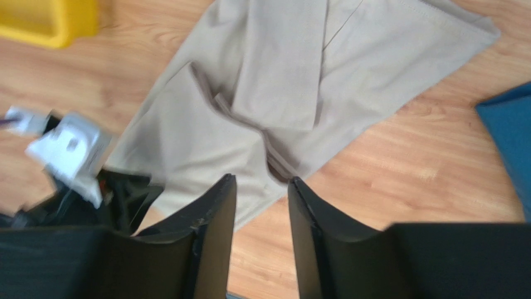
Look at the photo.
Input: How much further along its pointing direction must the tool tip go to reach the level of the cloth near column 290, row 72 in inches? Format: JSON
Output: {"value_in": 7.1}
Input: sideways offset the cloth near column 290, row 72 vs gripper
I need it in inches. Format: JSON Positive means right.
Output: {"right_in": 1.3}
